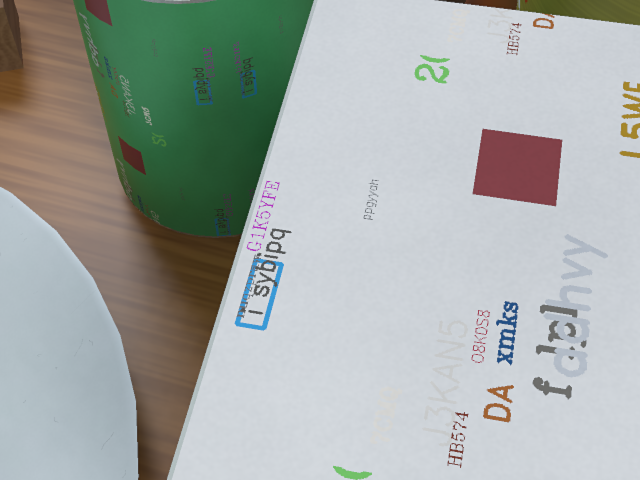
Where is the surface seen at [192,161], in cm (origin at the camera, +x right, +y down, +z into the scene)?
(-3.9, -2.4, 32.8)

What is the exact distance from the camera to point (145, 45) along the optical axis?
0.957ft

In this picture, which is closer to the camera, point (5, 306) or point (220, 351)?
point (220, 351)

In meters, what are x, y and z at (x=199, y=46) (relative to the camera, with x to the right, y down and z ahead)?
(-0.032, -0.052, 0.290)

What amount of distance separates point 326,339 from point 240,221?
212 millimetres

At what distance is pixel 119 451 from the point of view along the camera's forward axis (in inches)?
11.72

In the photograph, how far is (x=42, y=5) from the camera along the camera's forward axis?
43.5 cm

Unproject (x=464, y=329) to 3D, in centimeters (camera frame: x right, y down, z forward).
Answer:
(1.9, 1.2, 14.5)

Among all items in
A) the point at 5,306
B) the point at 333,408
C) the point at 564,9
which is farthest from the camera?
the point at 5,306

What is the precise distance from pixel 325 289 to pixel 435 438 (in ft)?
0.09

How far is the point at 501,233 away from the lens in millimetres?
154

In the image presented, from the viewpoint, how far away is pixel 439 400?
139mm

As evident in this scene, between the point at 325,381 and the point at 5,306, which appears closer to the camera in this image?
the point at 325,381

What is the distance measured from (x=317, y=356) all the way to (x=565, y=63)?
0.221ft

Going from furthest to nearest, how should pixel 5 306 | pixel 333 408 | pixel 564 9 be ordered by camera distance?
pixel 5 306 > pixel 564 9 > pixel 333 408

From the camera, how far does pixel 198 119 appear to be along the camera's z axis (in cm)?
31.2

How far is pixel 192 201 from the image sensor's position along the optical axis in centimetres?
34.4

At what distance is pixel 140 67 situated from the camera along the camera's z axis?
0.30 meters

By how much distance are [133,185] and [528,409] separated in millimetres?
238

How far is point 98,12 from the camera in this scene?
11.47 inches

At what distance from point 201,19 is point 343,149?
13.1cm

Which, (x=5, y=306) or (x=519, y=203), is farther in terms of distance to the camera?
(x=5, y=306)
